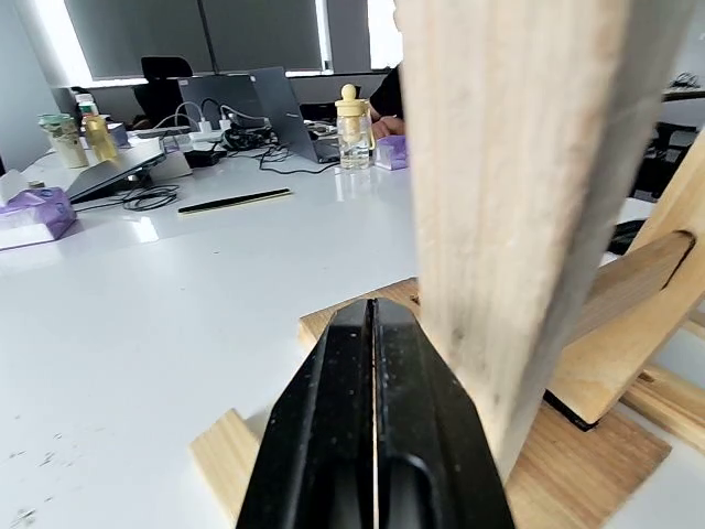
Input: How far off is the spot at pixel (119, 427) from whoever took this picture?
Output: 0.236 m.
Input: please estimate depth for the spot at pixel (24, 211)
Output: 0.504 m.
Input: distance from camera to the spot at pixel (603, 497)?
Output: 0.163 m.
